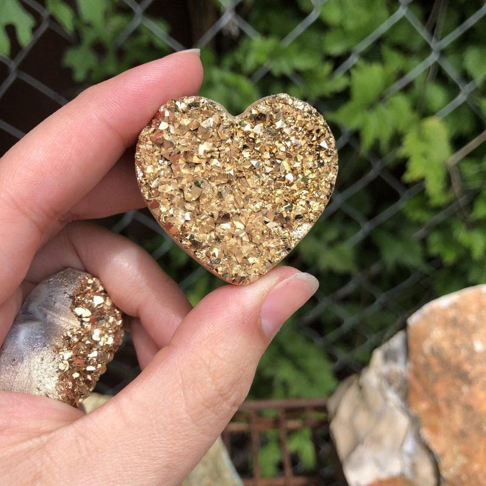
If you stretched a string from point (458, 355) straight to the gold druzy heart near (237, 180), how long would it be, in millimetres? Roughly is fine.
100 millimetres
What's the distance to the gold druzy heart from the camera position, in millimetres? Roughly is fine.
188 millimetres
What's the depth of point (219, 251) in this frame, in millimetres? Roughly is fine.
187 millimetres
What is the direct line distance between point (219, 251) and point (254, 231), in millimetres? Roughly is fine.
10 millimetres
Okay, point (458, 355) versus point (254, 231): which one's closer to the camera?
Point (254, 231)
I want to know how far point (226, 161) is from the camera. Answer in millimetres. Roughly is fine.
187 millimetres
